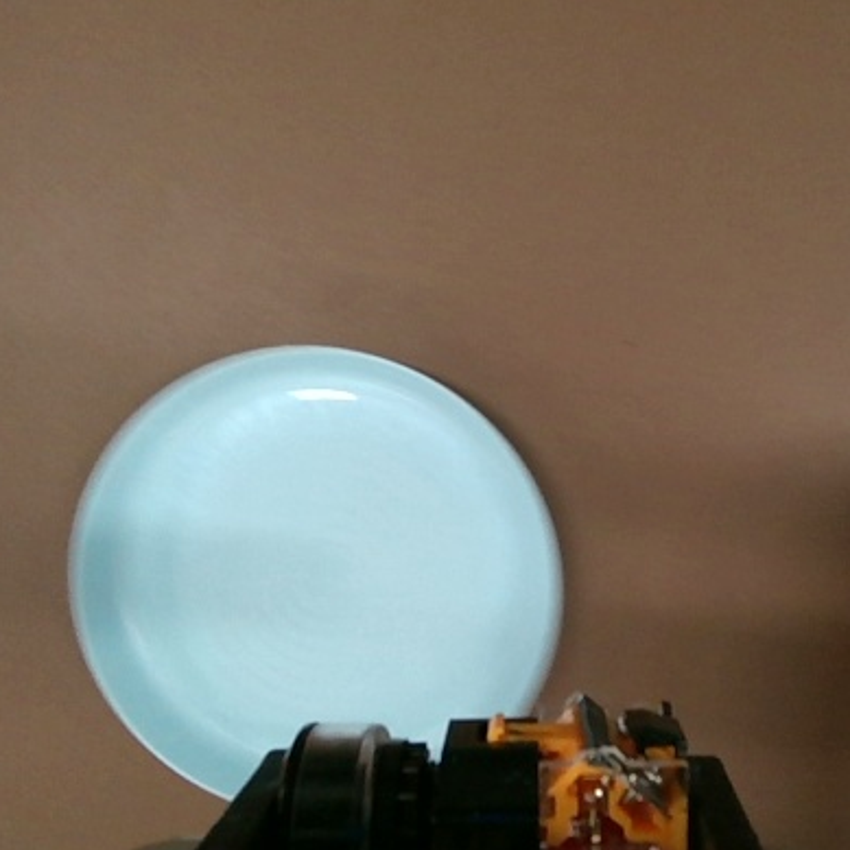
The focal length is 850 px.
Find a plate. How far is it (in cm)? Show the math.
Location: (313, 540)
Endpoints: (72, 613), (543, 504)
Size in pixels = √((543 − 72)² + (613 − 504)²) = 483 px
True size ≈ 18.7 cm
Depth = focal length × true size ÷ size in pixels = 850 × 18.7 ÷ 483 = 32.9 cm
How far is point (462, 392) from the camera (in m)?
0.338
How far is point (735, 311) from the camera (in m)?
0.339
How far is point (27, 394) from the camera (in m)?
0.330
